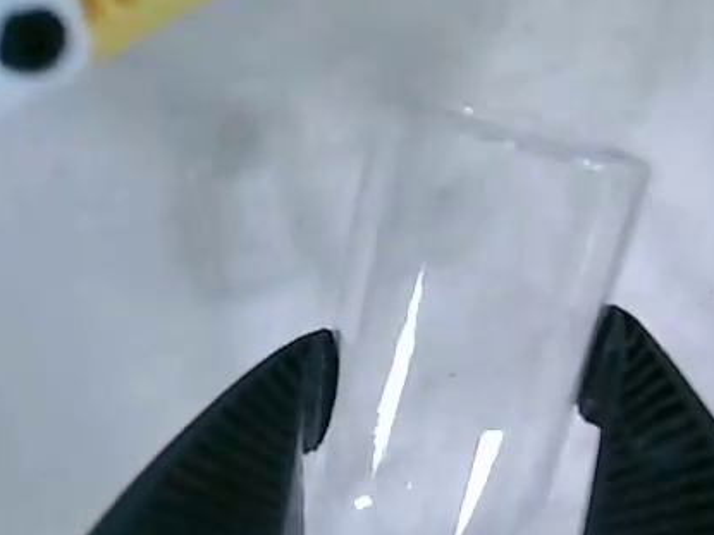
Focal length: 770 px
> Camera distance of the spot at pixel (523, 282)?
16.0 centimetres
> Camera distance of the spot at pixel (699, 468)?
9.2 centimetres
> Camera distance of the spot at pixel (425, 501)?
18.1 centimetres
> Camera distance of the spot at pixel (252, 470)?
10.1 centimetres
